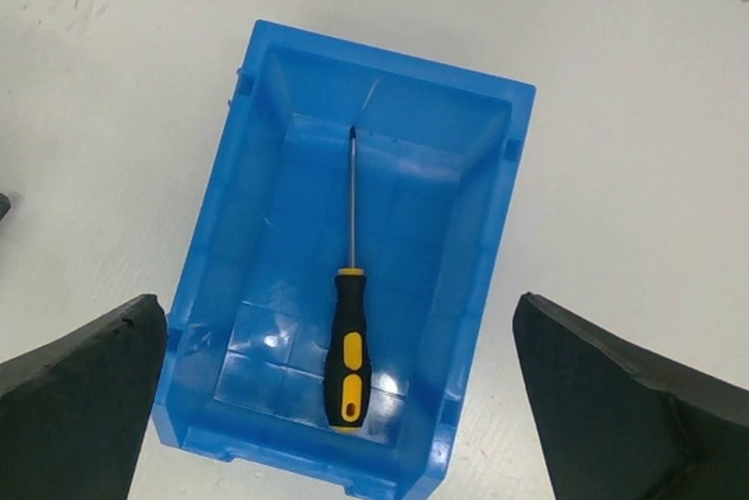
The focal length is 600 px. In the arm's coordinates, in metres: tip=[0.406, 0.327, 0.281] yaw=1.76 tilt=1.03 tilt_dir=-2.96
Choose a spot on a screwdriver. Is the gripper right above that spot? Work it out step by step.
Screwdriver: at (347, 361)
Going straight down, the gripper lands at: (343, 317)
Offset right in the image ≈ 0.002 m
Offset up in the image ≈ -0.028 m
Image right, in the arm's axes = (cos(yaw), sin(yaw)) = (cos(1.76), sin(1.76)) = (-0.188, 0.982)
Image up, in the arm's axes = (-sin(yaw), cos(yaw)) = (-0.982, -0.188)
Move = offset right × image right + offset up × image up = 0.002 × (-0.188, 0.982) + (-0.028) × (-0.982, -0.188) = (0.027, 0.007) m
Goal = tip + move = (0.406, 0.327) + (0.027, 0.007) = (0.433, 0.334) m
Length of the move = √(0.027² + 0.007²) = 0.028 m
Lined up (within 0.02 m)? 0.028 ≥ 0.02, so no
